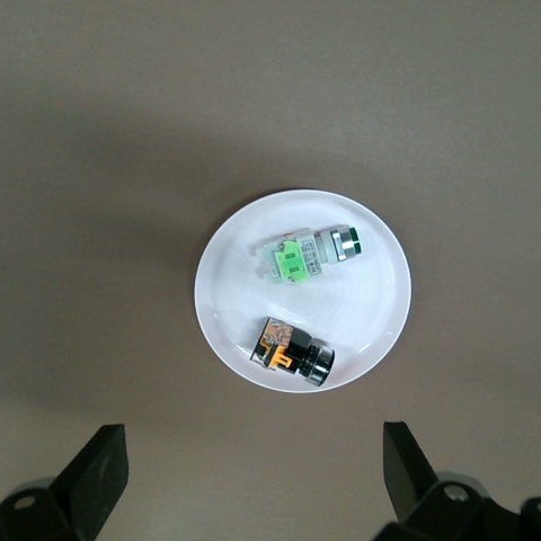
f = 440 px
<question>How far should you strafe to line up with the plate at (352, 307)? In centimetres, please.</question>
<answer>7.4 cm to the right</answer>
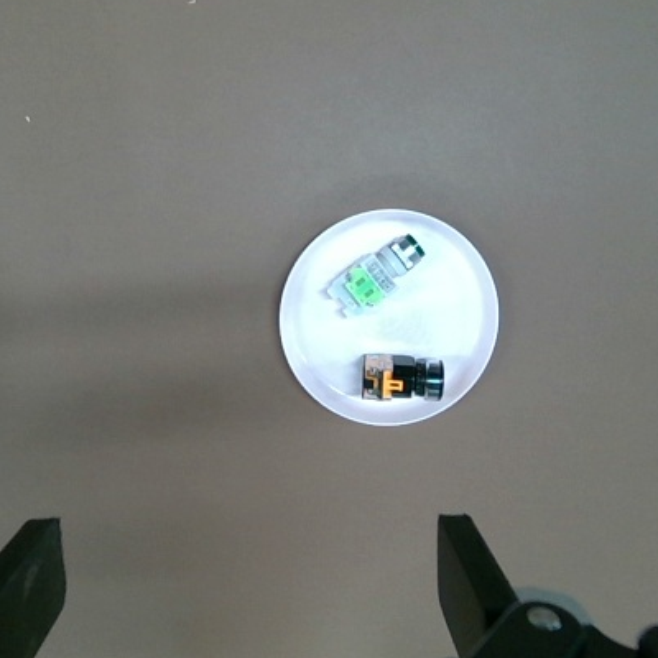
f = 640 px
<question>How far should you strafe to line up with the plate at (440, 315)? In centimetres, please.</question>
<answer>14.1 cm to the right</answer>
